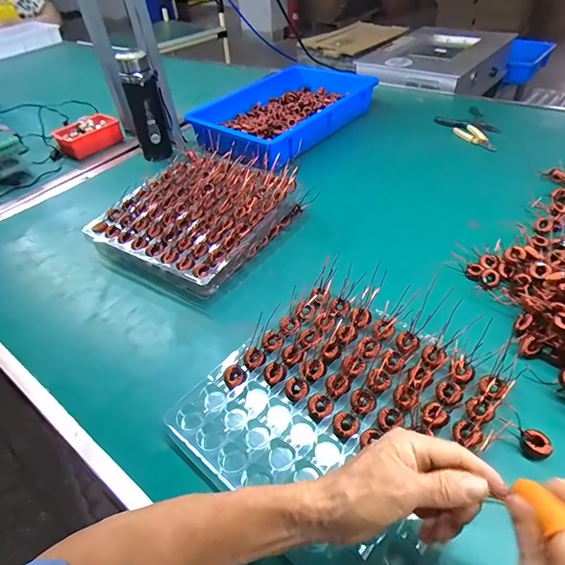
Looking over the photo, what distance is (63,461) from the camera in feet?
3.507

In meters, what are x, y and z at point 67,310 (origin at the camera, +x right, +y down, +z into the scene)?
(-0.319, 0.042, 0.574)

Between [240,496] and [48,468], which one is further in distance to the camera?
[48,468]

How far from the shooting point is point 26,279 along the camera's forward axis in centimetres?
61.7

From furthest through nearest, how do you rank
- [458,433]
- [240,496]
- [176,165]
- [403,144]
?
[403,144]
[176,165]
[458,433]
[240,496]

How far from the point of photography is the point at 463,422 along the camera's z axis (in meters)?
0.401

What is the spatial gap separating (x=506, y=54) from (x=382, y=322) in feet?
4.514

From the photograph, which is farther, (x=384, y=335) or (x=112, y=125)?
(x=112, y=125)

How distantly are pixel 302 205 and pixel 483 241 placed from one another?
0.995 ft

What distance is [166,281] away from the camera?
0.586 metres

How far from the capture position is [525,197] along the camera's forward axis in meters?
0.694

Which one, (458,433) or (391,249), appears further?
(391,249)

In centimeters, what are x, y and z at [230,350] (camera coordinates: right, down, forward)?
(-6.5, 8.4, 47.9)

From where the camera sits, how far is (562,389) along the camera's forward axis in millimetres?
428

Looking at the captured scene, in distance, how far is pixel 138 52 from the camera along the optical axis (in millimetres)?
807

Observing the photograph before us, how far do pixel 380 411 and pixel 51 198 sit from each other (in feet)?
2.463

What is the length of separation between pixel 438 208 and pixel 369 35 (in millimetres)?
1109

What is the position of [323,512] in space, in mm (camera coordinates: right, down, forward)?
(29, 166, 279)

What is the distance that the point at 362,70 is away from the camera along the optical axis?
1.276 metres

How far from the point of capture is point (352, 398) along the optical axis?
42.5cm

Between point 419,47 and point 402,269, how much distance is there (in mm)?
1092

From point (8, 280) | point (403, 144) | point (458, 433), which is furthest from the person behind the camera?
point (403, 144)

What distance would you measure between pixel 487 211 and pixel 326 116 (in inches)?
17.20
